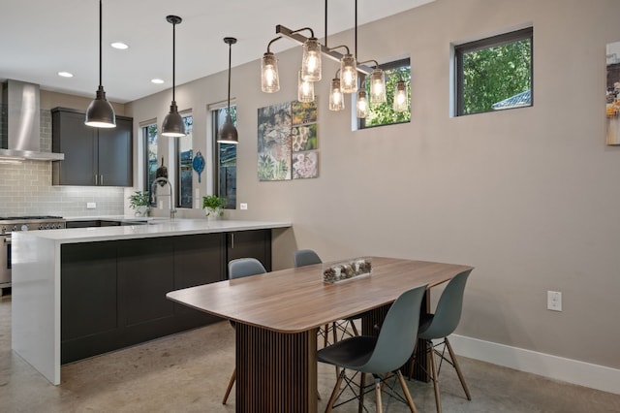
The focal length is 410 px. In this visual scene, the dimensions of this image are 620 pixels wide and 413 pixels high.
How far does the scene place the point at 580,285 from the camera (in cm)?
267

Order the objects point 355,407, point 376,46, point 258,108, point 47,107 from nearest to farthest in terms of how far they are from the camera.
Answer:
point 355,407, point 376,46, point 258,108, point 47,107

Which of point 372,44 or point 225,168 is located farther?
point 225,168

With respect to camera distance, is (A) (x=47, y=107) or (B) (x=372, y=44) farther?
(A) (x=47, y=107)

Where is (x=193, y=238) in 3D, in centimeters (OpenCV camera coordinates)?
(-108, 30, 378)

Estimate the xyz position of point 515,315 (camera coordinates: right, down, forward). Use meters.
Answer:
(1.47, 0.78, 2.92)

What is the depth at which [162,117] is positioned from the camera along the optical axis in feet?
19.9

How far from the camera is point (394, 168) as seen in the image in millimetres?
3512

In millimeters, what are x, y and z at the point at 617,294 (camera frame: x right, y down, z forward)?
(1905, 543, 2543)

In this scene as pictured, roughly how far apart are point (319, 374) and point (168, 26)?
3303 millimetres

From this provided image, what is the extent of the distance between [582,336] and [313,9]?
315cm

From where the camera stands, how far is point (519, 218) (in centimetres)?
289

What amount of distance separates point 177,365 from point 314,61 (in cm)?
231

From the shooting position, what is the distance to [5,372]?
2.84 meters

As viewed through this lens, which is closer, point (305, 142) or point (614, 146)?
point (614, 146)

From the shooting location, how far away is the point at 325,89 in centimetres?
405

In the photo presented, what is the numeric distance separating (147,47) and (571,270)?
14.2 ft

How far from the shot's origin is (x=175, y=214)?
5.78 metres

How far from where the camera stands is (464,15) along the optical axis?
10.3 feet

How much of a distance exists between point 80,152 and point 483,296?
576 cm

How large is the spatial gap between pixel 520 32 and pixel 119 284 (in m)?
3.60

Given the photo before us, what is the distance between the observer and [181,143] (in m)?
5.94

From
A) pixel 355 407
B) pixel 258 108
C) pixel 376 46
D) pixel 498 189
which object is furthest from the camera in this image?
pixel 258 108
